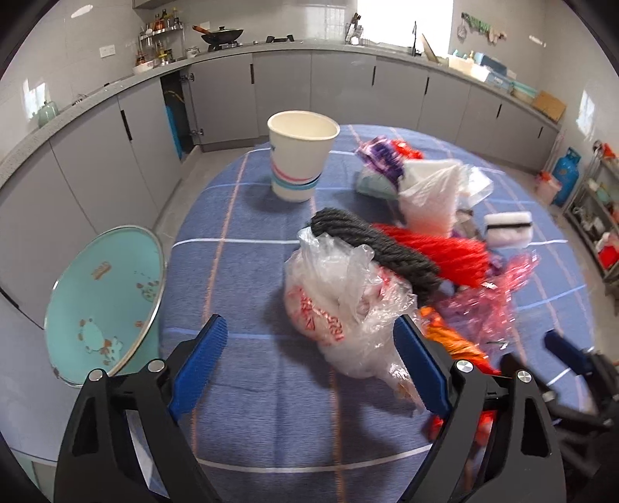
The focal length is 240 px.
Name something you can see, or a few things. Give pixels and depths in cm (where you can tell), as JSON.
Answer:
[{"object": "crumpled clear plastic bag", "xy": [344, 305]}, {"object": "teal bin", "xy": [104, 301]}, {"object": "upright paper cup", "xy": [300, 154], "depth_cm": 21.0}]

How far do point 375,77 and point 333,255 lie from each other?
5.677ft

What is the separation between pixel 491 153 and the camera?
172.8 centimetres

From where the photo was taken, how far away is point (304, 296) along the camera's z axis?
0.141 meters

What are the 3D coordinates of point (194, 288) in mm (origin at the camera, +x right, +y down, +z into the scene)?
(-94, 27, 178)

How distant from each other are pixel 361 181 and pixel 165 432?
0.294m

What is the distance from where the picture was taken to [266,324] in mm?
165

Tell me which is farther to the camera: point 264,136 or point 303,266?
point 264,136

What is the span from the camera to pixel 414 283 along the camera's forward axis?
14.7cm

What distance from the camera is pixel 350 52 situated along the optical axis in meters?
1.138

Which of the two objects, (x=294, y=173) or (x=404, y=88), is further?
(x=404, y=88)

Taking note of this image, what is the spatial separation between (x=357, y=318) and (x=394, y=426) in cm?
8.2

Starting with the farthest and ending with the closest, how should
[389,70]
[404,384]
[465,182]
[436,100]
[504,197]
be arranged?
[436,100] > [389,70] > [504,197] > [465,182] > [404,384]

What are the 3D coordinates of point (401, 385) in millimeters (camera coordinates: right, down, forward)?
(54, 76, 117)

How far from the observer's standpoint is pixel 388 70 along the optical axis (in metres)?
1.228

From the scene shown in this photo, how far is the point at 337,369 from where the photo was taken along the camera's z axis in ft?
0.477

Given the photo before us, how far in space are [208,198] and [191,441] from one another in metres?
0.247

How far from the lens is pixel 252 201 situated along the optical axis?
0.257 m
